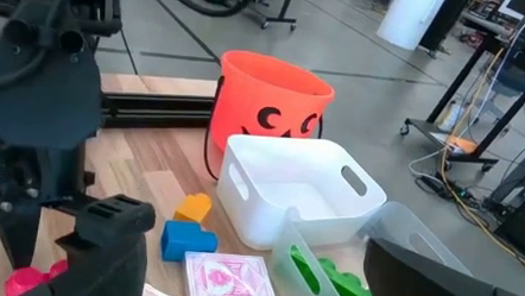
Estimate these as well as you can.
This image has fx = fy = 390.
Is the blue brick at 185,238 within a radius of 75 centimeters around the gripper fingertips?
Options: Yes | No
Yes

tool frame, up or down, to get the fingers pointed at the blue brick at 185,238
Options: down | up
down

